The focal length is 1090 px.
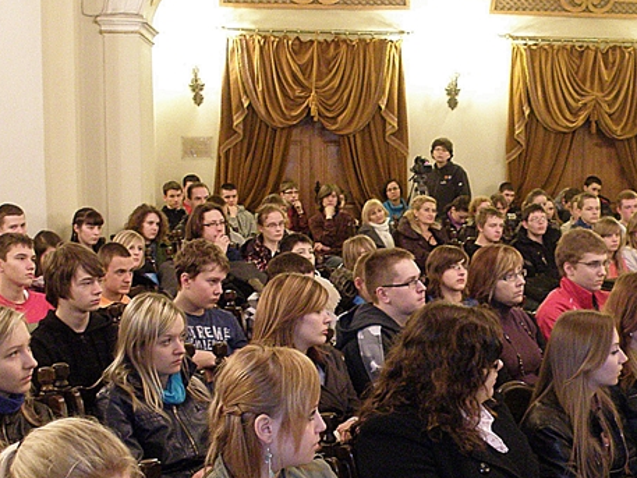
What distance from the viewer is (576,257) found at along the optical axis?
14.0 feet

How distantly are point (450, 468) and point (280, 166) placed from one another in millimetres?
9836

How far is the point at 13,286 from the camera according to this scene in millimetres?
4408

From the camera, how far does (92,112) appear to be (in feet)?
24.8

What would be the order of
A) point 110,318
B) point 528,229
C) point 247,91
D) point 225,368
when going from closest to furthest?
point 225,368 → point 110,318 → point 528,229 → point 247,91

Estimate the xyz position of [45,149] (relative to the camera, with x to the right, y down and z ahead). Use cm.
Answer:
(-168, -55, 711)

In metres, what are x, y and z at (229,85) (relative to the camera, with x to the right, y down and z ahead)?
(-0.93, -1.64, 11.97)

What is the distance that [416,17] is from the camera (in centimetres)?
1210

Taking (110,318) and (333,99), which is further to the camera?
(333,99)

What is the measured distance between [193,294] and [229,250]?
328cm

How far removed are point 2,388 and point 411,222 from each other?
4991 millimetres

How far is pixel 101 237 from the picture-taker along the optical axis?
22.9 ft

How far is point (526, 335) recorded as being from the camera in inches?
169

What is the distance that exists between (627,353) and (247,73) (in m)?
9.33

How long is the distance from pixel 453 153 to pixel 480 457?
10.0 meters

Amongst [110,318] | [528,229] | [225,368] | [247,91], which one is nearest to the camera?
[225,368]

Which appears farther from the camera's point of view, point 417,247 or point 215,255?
point 417,247

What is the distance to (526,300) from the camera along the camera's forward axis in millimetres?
6430

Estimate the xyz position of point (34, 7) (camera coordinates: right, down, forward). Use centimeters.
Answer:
(-167, -137, 684)

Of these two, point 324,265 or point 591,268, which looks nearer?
point 591,268

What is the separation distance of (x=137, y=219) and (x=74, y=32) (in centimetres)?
139

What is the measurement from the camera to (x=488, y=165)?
12.3 m

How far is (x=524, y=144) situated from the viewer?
40.0 feet
